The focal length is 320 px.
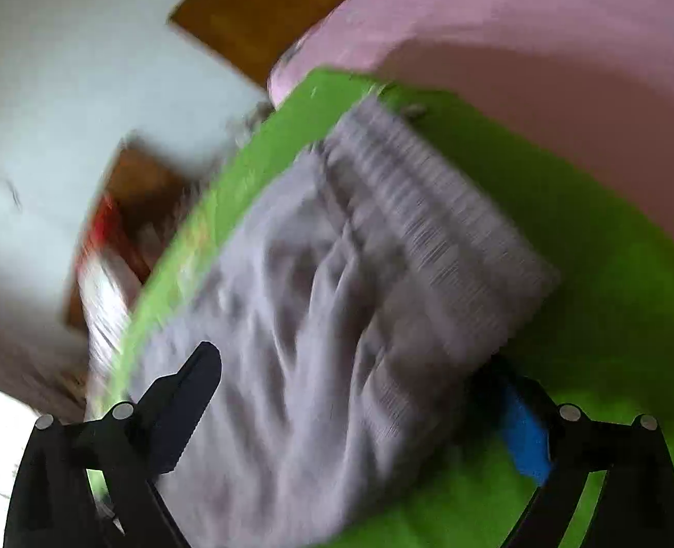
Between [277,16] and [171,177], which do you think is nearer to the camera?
[277,16]

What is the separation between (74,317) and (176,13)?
78.44 inches

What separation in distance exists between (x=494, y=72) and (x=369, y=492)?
386mm

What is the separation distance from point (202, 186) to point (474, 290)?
4.979 feet

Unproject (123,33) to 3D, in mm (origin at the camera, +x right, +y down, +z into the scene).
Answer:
(-979, -1065, 875)

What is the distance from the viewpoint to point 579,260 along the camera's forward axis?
0.100 metres

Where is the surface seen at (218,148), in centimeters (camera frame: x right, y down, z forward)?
(-59.5, -62.1, 143.2)

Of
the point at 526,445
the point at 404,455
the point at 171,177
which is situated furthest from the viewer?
the point at 171,177

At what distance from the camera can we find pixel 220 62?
1.160 m

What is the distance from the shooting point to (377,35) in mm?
532

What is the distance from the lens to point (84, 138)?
3.654ft

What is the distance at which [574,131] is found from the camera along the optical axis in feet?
0.615

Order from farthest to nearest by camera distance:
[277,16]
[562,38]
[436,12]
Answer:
[277,16], [436,12], [562,38]

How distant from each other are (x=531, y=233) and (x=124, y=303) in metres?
1.381

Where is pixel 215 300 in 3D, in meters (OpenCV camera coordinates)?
(-0.099, 0.022, 0.246)

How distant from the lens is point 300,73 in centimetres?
77.0

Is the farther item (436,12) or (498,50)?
(436,12)

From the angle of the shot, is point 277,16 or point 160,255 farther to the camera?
point 160,255

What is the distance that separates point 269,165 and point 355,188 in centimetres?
22.7

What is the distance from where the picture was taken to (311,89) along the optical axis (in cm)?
37.0

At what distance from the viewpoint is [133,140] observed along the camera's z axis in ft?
4.061

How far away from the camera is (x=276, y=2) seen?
3.052 ft

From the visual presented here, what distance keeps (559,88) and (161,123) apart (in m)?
1.584
